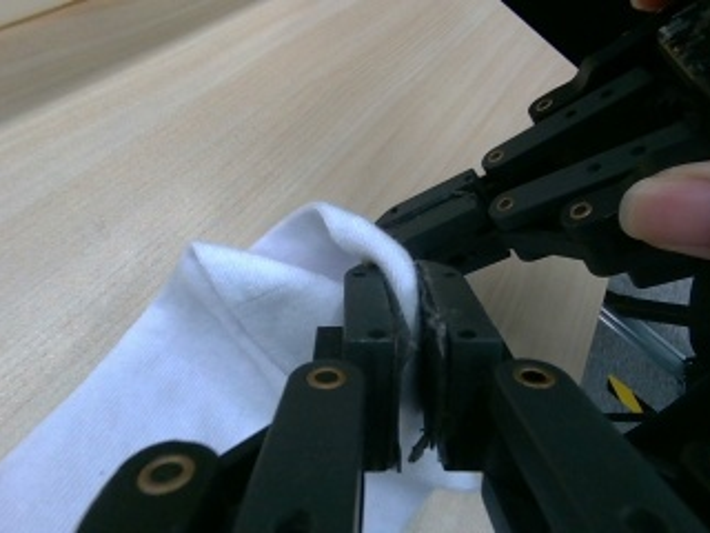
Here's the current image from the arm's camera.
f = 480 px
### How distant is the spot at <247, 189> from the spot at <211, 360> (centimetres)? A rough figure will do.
about 8 centimetres

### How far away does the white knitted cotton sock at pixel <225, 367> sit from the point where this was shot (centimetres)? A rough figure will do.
about 11 centimetres

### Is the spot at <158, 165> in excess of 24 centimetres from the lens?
no

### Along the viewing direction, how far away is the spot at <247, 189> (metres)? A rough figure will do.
about 0.18 metres

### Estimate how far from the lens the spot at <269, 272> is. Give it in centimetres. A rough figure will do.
about 13 centimetres

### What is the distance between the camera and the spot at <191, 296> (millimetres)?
about 122 millimetres

